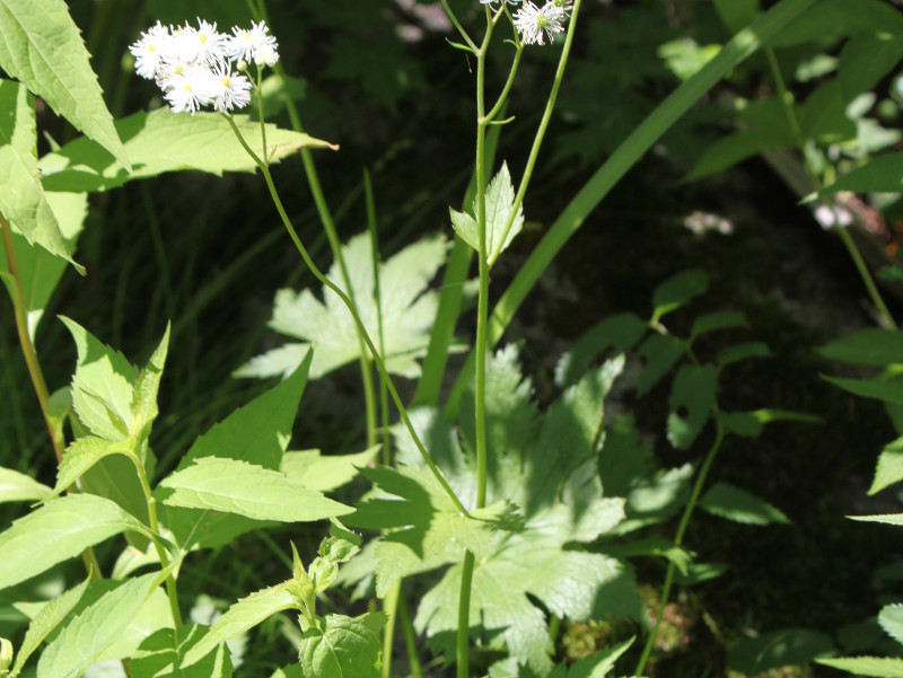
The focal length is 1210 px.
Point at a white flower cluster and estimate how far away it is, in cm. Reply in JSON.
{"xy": [202, 63], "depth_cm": 41.2}
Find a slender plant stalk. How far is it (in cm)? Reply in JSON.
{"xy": [479, 336], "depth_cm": 45.2}
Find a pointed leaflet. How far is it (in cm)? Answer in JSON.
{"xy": [167, 149], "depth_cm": 49.1}
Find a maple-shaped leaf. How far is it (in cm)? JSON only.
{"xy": [546, 507], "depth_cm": 54.2}
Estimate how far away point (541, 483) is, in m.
0.55
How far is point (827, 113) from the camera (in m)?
0.70
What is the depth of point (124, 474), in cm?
48.6
